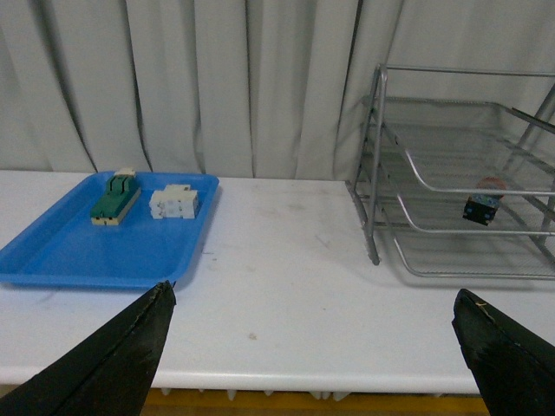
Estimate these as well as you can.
Width-wise, the green-and-beige block near [114, 200] comes in at 5.6cm.
The green-and-beige block near [114, 200] appears at a camera distance of 60.9cm.
The camera sees the flat blue tray near [78, 252] at a depth of 53.1cm.
